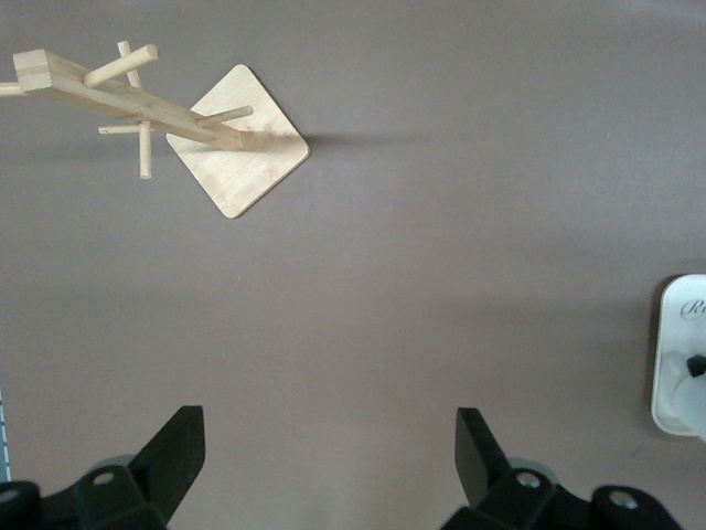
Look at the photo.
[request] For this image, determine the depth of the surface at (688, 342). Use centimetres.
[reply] 56.5 cm
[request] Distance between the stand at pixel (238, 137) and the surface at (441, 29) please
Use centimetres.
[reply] 30.8 cm
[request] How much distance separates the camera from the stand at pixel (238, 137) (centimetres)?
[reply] 59.3 cm
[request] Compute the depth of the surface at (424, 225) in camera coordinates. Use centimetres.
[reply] 59.8 cm
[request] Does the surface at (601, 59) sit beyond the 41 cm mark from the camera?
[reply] yes
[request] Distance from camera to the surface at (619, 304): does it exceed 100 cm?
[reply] no
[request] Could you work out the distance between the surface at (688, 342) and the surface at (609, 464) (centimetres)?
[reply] 20.3 cm
